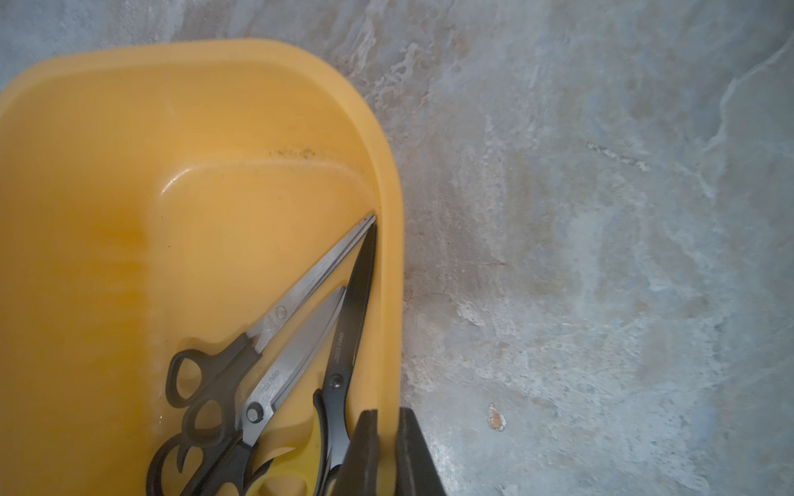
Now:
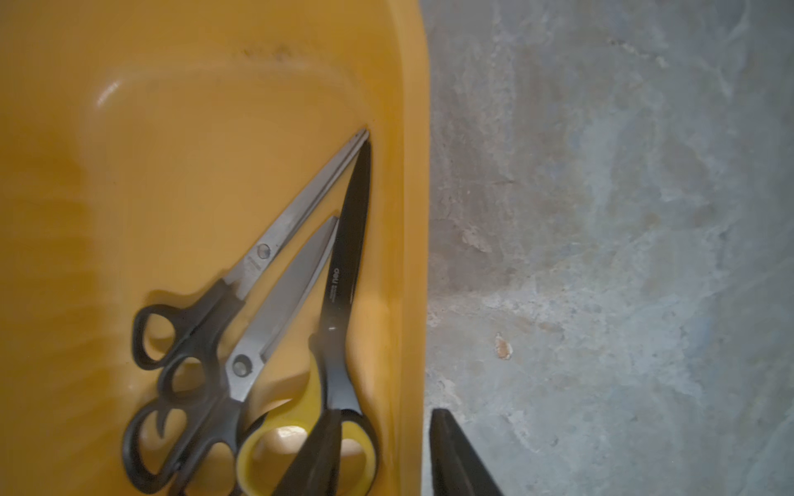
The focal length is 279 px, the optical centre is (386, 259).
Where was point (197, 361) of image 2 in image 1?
[217, 404]
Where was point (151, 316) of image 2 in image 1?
[185, 360]
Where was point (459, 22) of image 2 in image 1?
[456, 129]
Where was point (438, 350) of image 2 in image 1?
[434, 415]
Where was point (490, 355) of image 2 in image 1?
[484, 425]
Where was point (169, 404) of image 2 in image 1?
[190, 440]
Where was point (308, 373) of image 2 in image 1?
[311, 426]
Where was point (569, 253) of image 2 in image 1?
[560, 333]
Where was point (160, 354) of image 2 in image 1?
[188, 394]
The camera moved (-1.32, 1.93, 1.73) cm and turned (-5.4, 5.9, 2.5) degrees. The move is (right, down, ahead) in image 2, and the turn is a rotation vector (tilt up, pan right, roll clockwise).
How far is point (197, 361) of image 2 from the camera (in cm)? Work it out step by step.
Match in image 1: (217, 404)
Lens distortion: small, but non-square pixels can throw off triangulation
Estimated depth: about 14.6 cm
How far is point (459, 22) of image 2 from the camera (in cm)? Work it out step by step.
Match in image 1: (456, 129)
Lens distortion: small, but non-square pixels can throw off triangulation
Estimated depth: about 11.8 cm
